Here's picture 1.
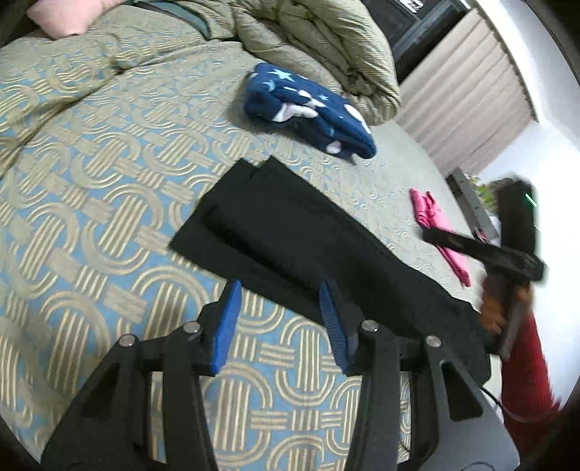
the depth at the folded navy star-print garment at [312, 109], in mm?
The depth is 317 mm.
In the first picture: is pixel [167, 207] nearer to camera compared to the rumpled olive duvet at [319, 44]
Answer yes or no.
Yes
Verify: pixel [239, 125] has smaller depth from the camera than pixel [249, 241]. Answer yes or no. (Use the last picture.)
No
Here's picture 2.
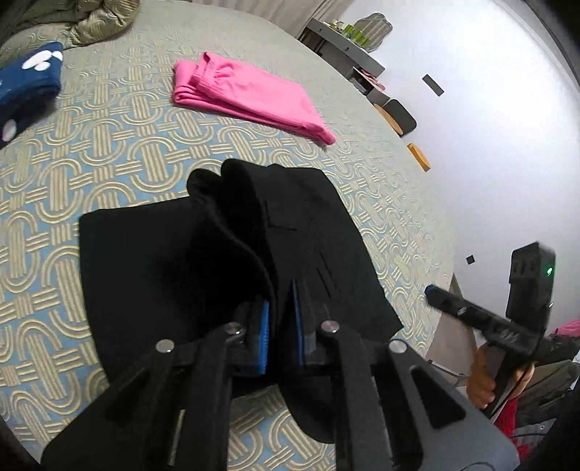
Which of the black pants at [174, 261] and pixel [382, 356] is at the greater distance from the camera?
The black pants at [174, 261] is farther.
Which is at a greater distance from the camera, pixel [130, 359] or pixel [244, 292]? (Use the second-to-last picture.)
Pixel [244, 292] is further.
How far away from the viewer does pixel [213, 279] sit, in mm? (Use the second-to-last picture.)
About 173 mm.
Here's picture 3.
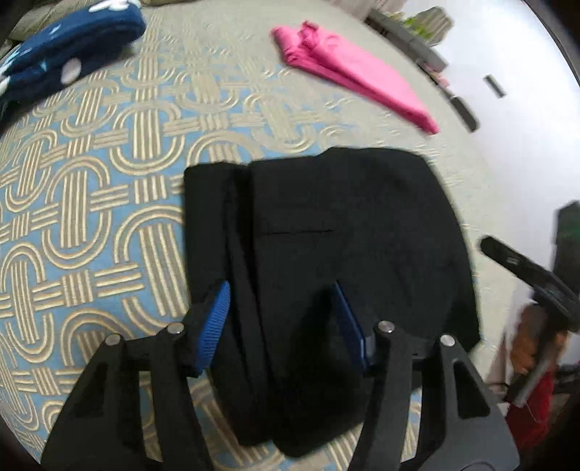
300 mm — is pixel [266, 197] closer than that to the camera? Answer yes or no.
Yes
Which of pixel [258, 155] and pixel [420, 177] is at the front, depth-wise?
Pixel [258, 155] is closer.
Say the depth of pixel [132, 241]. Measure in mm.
Pixel [132, 241] sits about 113 mm away.
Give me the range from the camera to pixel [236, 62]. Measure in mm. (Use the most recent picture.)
I'd say 213 mm.
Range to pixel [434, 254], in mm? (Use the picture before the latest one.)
Approximately 494 mm.
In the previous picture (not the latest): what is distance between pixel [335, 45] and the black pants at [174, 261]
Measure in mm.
Roughly 2490 mm.
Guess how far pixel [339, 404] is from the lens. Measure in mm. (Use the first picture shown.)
Close to 157 mm.
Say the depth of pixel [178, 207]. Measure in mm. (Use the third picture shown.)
Pixel [178, 207] sits about 131 mm away.
